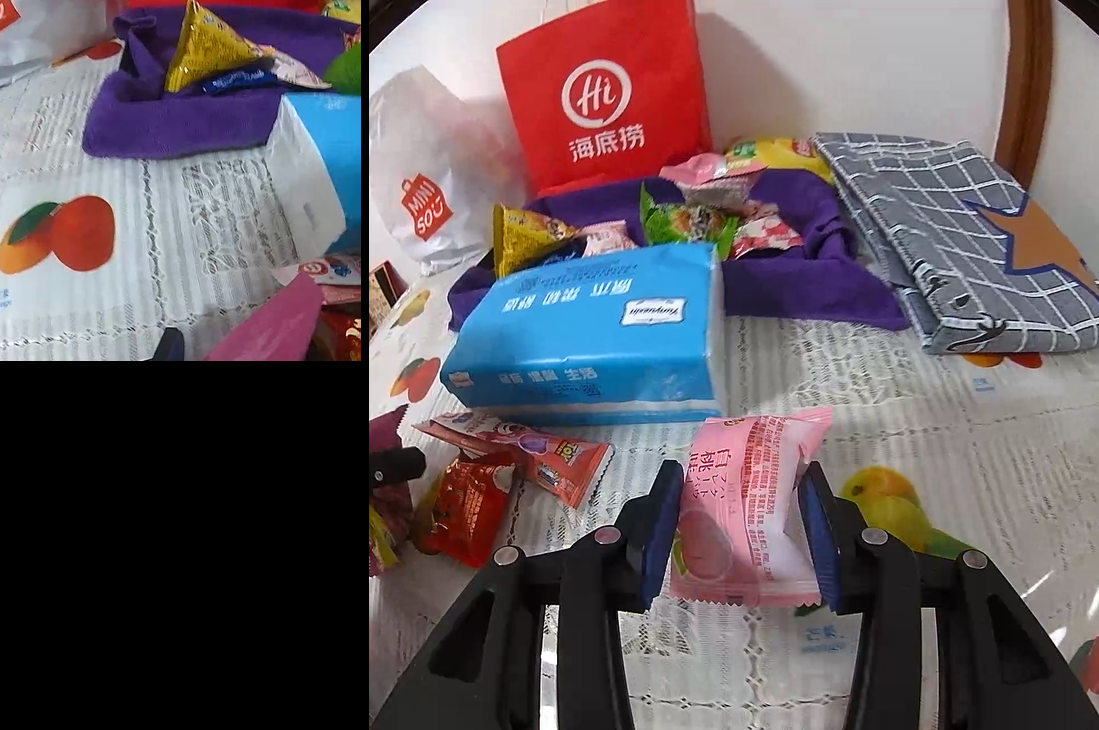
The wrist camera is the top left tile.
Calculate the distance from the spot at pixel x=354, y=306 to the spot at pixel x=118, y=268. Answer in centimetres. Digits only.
12.1
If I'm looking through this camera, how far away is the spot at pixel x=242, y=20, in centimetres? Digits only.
31.9
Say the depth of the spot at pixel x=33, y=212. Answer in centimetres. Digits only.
18.5
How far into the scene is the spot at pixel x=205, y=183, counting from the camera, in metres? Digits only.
0.189
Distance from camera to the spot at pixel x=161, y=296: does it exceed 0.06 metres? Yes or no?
yes
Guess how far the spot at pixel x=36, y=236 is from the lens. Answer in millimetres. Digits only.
173
